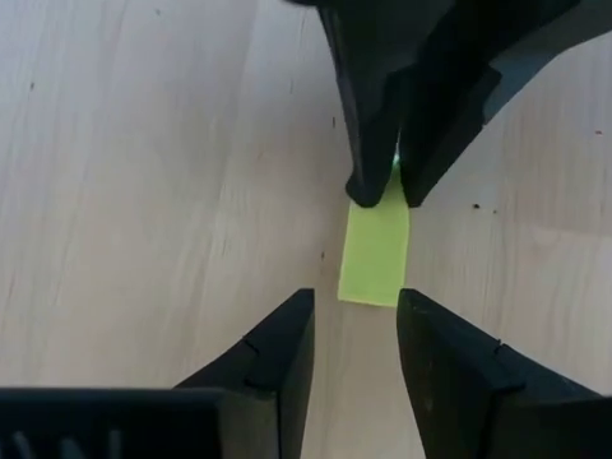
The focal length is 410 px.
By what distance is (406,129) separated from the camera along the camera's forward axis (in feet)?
0.413

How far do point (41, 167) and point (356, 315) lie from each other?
117 mm

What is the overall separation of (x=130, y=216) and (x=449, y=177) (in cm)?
10.9

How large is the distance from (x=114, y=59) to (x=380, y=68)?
0.103 m

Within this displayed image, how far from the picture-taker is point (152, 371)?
5.20 inches

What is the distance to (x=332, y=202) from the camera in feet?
0.460

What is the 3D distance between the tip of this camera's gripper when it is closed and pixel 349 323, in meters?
0.028

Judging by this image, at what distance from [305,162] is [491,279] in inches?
2.93

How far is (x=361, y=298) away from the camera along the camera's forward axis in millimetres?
130

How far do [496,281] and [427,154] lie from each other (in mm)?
51

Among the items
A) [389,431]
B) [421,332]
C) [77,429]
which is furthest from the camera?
[389,431]

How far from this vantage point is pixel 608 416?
35mm

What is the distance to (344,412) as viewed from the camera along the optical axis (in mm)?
131

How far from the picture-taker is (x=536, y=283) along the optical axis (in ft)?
0.448

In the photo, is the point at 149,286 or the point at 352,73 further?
the point at 149,286

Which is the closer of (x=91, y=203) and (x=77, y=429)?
(x=77, y=429)

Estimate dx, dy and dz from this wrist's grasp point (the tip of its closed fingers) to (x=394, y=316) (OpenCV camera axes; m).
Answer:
(0.016, 0.008, 0.026)

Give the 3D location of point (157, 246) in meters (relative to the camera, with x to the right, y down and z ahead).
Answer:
(-0.049, 0.006, 0.138)

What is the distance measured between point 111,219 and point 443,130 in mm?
108

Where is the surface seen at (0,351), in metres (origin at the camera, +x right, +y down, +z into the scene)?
(-0.097, 0.039, 0.133)

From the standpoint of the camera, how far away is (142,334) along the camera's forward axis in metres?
0.134

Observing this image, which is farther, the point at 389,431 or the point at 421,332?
the point at 389,431

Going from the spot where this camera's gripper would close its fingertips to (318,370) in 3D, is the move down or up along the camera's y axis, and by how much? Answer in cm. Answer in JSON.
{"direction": "down", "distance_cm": 2.5}

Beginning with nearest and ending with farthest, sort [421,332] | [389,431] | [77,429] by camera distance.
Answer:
[77,429], [421,332], [389,431]

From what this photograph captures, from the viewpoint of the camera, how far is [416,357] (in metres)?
0.084

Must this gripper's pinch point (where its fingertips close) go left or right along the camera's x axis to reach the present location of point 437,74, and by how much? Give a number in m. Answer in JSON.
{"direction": "right", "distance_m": 0.022}

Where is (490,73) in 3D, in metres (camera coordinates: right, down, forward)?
(0.044, -0.037, 0.097)
